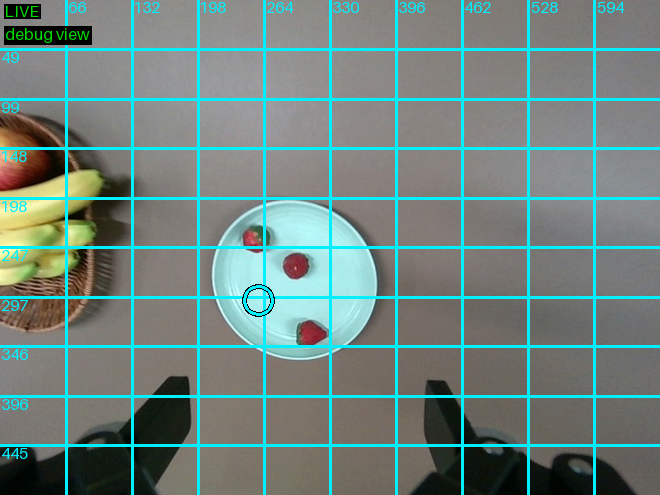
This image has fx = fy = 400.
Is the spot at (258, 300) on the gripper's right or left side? left
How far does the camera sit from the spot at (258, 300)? 20.0 in
